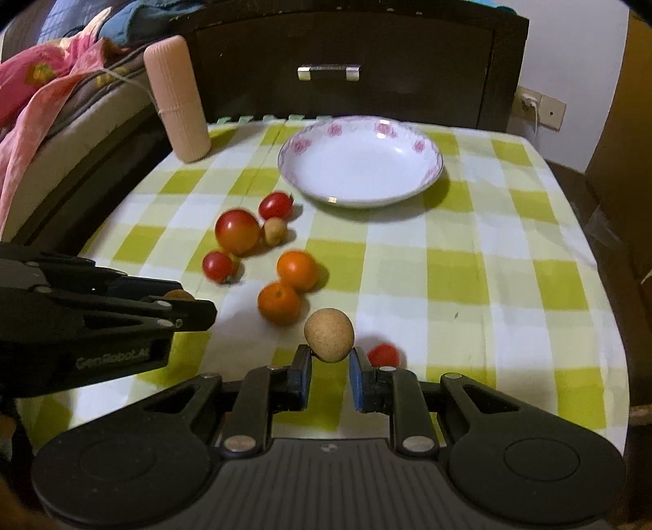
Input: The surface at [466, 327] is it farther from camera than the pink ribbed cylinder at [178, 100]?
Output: no
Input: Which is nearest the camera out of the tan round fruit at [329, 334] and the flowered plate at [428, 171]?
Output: the tan round fruit
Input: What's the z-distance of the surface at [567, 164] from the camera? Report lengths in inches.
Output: 26.5in
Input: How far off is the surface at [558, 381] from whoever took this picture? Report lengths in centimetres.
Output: 18.1cm
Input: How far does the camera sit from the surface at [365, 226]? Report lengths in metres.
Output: 0.292m
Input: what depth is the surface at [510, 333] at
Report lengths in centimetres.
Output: 21.2cm
